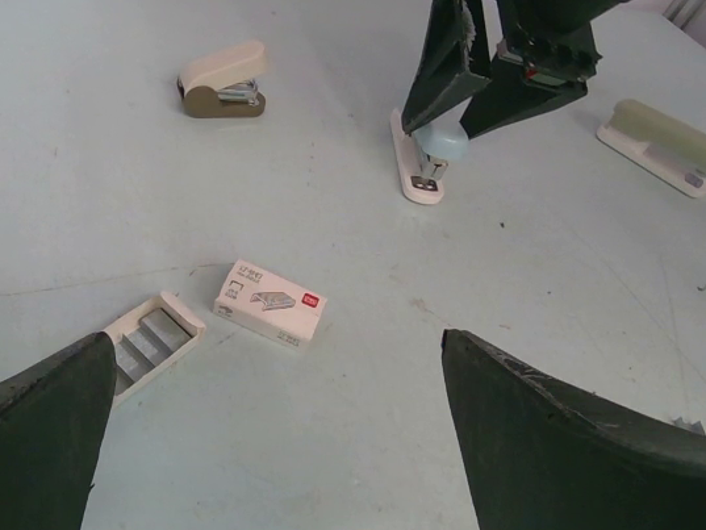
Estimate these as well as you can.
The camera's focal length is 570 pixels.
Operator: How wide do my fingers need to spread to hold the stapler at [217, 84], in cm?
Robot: Roughly 5.4 cm
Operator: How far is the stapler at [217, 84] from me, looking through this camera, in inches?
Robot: Roughly 15.8 in
